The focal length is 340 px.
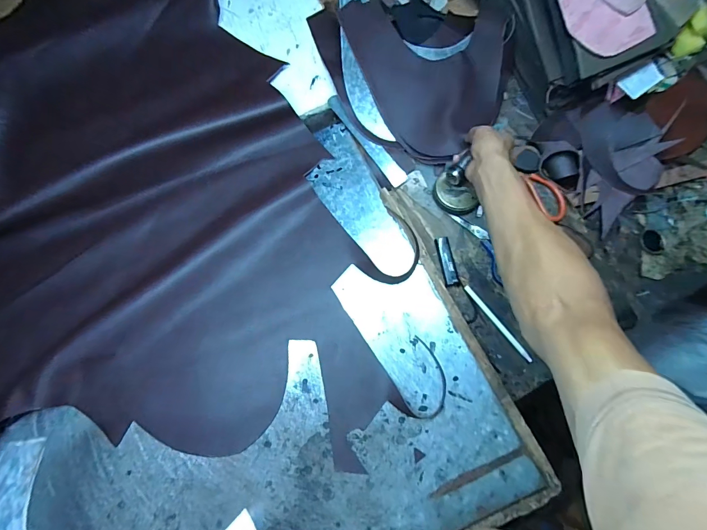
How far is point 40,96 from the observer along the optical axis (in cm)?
56.6

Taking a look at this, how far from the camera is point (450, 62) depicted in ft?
2.012

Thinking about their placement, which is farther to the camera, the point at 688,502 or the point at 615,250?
the point at 615,250

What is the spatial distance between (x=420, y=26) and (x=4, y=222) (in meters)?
0.746

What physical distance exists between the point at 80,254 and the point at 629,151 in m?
0.925

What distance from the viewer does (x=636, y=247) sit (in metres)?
0.568

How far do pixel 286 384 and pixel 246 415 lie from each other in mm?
70

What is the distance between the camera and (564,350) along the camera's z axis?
11.08 inches

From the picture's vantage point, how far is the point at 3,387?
49.0 cm

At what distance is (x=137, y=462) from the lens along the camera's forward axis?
48.2 cm

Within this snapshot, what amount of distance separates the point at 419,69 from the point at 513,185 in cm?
31.8

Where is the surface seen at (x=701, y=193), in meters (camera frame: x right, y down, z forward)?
(0.599, -0.123, 0.583)

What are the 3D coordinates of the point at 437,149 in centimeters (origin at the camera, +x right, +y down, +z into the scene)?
(14.2, -19.6, 57.7)

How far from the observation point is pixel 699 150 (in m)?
0.604

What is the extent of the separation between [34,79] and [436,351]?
0.789 meters

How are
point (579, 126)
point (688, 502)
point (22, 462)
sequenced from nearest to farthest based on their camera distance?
point (688, 502) → point (22, 462) → point (579, 126)

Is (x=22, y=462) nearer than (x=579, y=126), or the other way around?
(x=22, y=462)

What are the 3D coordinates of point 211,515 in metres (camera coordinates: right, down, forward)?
(-0.193, 0.342, 0.462)

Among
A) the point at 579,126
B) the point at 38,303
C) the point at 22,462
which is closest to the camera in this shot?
the point at 22,462

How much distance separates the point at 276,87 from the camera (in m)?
0.596

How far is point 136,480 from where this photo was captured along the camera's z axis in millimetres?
475

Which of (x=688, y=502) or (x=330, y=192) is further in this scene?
(x=330, y=192)

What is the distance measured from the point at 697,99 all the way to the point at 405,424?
0.769 metres
